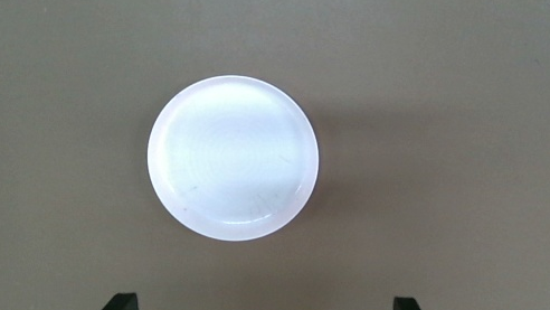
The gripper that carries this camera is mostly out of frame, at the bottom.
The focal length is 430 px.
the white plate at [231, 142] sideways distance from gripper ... 6.0 cm to the left
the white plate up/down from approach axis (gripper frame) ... 3.0 cm up
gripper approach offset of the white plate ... 32.8 cm
